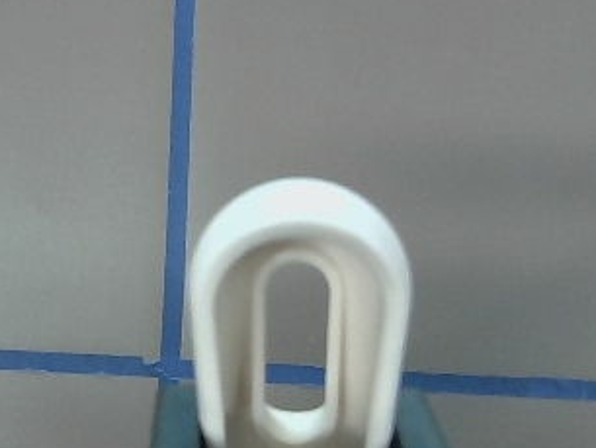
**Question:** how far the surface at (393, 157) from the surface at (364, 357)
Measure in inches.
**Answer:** about 12 in

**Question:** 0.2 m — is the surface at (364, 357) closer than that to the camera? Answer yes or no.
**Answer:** yes

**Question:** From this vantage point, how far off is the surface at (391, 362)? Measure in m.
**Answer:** about 0.13 m

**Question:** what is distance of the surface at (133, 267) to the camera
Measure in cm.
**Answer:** about 42 cm

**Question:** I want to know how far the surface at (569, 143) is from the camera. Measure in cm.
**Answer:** about 45 cm

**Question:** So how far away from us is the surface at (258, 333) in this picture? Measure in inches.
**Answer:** about 5 in

